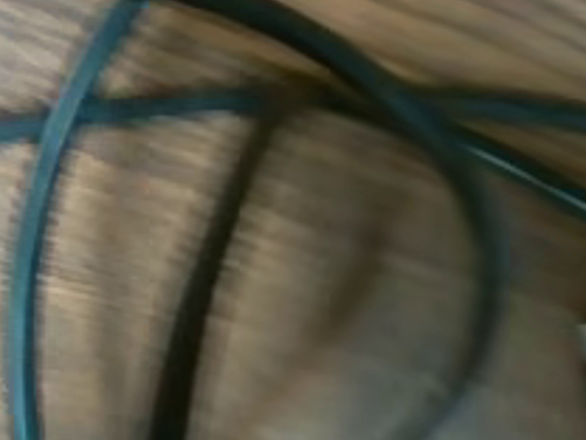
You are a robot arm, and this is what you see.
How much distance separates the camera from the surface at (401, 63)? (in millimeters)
approx. 119 millimeters

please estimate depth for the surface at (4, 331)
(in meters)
approx. 0.118 meters

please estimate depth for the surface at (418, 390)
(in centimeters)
approx. 13.5 centimeters

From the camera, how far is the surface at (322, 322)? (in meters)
approx. 0.128 meters

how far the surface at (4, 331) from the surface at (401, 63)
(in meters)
approx. 0.061 meters

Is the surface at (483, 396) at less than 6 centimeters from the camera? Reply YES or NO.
NO

